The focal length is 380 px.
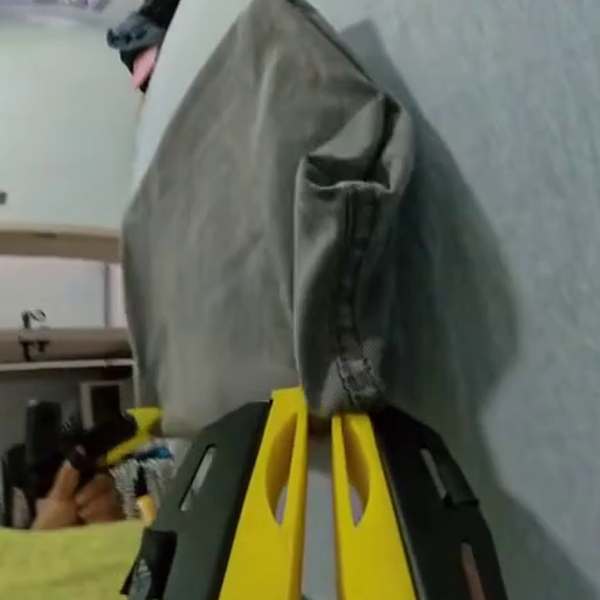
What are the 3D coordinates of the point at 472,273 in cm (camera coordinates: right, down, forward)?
(6.5, -1.3, 13.8)

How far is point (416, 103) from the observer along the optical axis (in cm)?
17.2

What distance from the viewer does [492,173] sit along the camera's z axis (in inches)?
5.39

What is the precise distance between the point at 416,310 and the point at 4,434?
207.5cm

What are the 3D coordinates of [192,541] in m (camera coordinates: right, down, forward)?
(-0.023, 0.047, 0.064)

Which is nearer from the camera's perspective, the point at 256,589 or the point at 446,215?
the point at 256,589

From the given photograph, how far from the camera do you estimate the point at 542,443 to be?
104mm

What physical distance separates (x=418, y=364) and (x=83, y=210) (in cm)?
252.7

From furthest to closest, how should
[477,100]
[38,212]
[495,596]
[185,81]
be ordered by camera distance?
[38,212] > [185,81] > [477,100] > [495,596]

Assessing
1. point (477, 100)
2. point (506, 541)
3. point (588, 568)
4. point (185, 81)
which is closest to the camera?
point (588, 568)

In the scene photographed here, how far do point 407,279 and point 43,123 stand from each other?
9.559 ft

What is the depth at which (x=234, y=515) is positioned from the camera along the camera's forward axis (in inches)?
2.77

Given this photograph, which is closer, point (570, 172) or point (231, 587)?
point (231, 587)

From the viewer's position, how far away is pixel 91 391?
154.5 cm

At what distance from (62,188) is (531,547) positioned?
2684 mm

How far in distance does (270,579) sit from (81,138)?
2892 mm

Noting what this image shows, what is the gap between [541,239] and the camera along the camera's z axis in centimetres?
11.8

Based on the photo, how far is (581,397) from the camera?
9.7 centimetres

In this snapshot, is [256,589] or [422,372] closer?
[256,589]

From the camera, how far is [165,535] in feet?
0.216

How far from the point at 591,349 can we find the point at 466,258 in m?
0.058

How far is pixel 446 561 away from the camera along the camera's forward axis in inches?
2.23

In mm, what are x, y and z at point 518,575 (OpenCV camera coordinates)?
(81, 94, 96)
